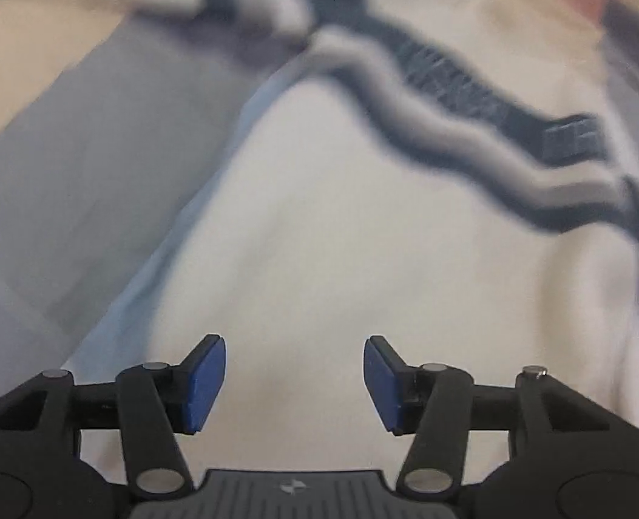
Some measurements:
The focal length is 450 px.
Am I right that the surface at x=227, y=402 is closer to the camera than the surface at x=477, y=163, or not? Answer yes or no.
Yes
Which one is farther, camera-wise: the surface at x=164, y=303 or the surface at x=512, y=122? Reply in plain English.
The surface at x=512, y=122 is the more distant one.
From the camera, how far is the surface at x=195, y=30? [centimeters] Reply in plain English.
Estimated at 36.8 centimetres.
